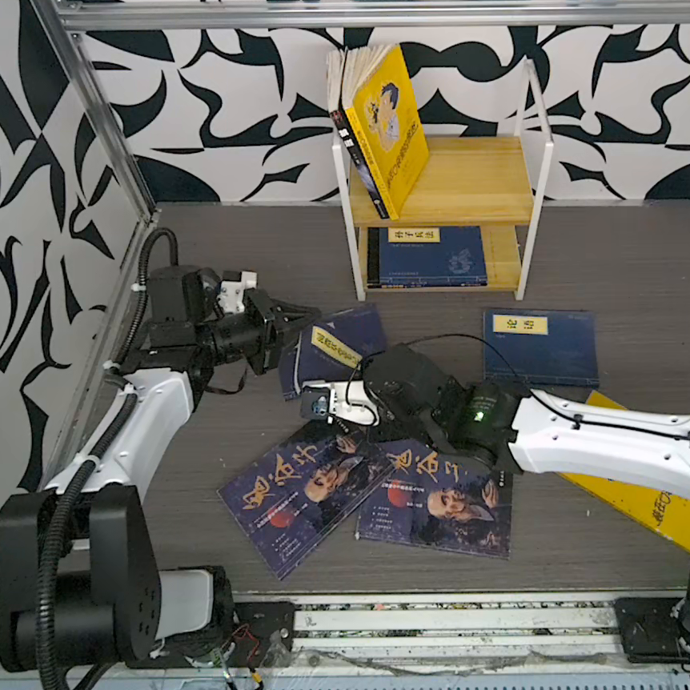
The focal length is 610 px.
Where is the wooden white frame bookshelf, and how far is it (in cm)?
(470, 218), 94.2 cm
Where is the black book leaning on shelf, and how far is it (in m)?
(341, 117), 0.784 m
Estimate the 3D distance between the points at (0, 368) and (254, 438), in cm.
36.3
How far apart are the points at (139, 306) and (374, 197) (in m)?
0.360
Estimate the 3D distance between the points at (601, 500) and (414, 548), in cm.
27.4
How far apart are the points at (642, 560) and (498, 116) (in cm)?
76.1
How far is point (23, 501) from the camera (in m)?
0.435
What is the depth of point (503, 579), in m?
0.801
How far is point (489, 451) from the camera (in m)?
0.576
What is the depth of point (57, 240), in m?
0.984
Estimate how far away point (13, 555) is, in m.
0.422
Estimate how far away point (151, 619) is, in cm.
46.4
